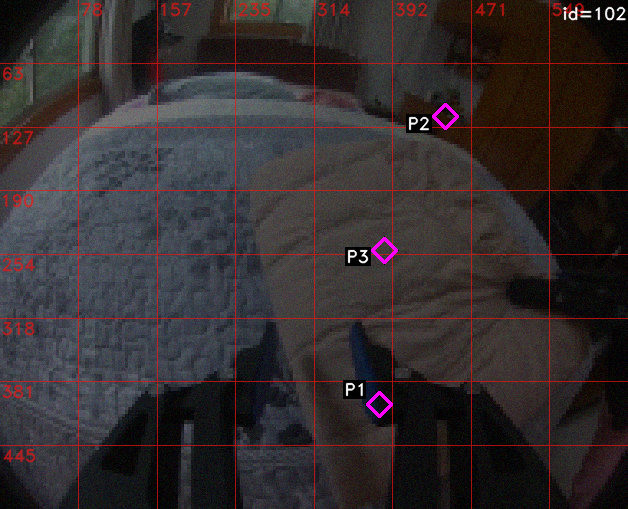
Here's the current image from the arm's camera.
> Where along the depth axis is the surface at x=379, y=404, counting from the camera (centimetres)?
~6.8 cm
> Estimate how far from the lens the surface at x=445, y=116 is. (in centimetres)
~183.5 cm
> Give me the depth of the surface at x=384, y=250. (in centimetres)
~15.6 cm
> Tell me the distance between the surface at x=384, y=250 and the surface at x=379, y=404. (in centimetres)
~10.8 cm
